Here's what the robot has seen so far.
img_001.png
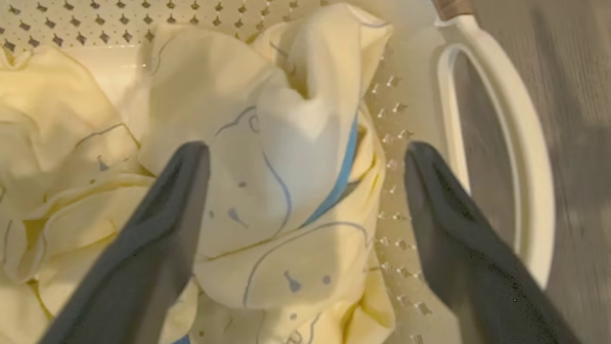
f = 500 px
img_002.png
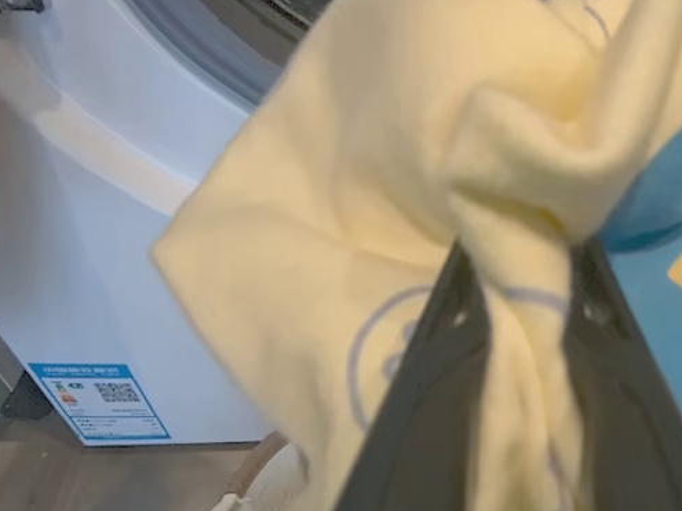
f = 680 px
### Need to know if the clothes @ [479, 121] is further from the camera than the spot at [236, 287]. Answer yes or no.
No.

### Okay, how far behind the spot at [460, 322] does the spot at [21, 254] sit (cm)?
~36.0 centimeters.

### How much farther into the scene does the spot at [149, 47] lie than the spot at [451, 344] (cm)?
~26.1 centimeters.

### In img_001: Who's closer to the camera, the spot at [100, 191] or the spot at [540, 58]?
The spot at [100, 191].

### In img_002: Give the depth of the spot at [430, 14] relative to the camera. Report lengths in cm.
~10.0 centimeters.

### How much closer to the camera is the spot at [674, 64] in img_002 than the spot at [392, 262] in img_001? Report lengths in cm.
12.2 centimeters.

